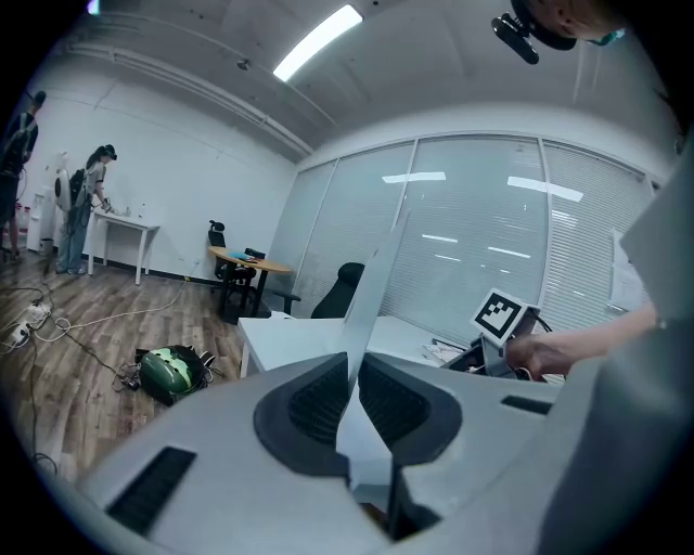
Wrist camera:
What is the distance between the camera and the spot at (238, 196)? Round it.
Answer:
2.2 meters
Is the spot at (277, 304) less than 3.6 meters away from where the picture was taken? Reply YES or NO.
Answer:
YES
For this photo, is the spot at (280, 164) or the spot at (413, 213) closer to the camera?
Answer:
the spot at (413, 213)
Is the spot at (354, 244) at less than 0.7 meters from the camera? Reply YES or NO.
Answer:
NO
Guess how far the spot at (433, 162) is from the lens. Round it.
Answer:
1.1 meters
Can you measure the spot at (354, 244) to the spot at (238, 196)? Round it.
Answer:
2.1 meters
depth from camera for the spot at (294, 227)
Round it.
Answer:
2.3 meters
